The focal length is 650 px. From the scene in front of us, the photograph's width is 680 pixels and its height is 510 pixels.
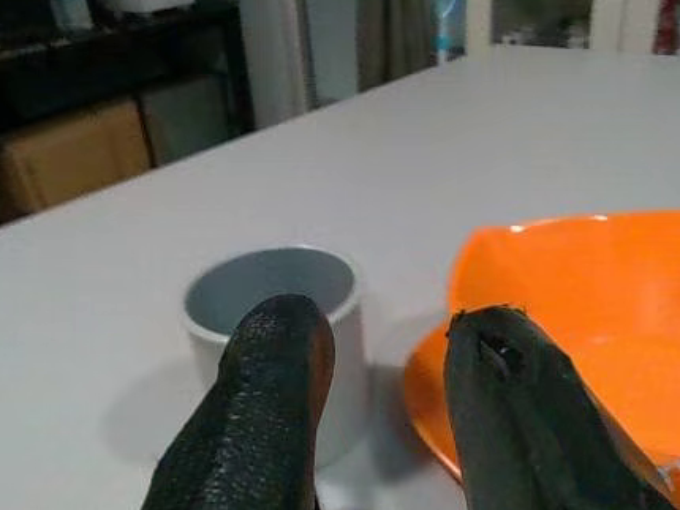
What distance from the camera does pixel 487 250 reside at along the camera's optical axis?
1.127ft

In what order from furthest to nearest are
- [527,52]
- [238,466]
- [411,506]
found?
[527,52] > [411,506] > [238,466]

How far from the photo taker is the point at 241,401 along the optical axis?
0.219 feet

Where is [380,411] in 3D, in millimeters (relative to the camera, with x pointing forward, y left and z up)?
(328, -20, -80)

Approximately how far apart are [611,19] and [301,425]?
1278 mm

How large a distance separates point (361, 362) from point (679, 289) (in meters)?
0.182

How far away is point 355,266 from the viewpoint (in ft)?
0.979

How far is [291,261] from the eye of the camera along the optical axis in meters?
0.323

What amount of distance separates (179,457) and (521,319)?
5.3cm

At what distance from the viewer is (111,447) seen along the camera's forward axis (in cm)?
32.4

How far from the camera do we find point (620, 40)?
1167 mm

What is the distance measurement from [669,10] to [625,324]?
945 millimetres

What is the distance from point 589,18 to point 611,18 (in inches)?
2.07

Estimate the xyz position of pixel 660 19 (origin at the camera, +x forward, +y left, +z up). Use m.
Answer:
(1.108, -0.541, 0.398)

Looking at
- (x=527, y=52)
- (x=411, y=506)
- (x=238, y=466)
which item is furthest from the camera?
(x=527, y=52)

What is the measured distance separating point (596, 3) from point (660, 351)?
1.012 meters

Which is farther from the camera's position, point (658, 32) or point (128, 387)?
point (658, 32)

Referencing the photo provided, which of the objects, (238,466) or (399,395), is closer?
(238,466)

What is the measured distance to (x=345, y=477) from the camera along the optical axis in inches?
11.62

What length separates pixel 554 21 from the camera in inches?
49.64

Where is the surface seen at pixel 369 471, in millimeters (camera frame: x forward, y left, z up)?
(297, -13, -101)

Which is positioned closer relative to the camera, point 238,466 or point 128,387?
point 238,466

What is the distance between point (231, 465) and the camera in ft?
0.195
